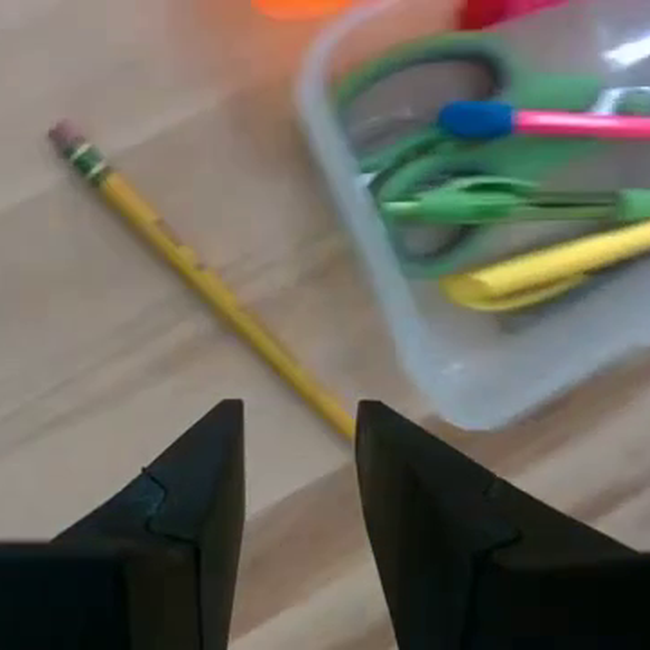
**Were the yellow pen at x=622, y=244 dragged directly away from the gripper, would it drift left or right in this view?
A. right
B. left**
A

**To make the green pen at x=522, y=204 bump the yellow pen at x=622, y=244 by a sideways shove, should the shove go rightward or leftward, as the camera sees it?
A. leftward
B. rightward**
B

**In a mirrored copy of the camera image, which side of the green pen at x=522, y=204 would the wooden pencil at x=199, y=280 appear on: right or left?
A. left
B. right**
B

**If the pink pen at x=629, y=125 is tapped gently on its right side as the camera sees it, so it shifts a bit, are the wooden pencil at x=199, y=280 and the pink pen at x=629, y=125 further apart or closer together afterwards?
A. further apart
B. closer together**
B

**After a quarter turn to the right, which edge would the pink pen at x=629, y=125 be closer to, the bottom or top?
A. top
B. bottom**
B

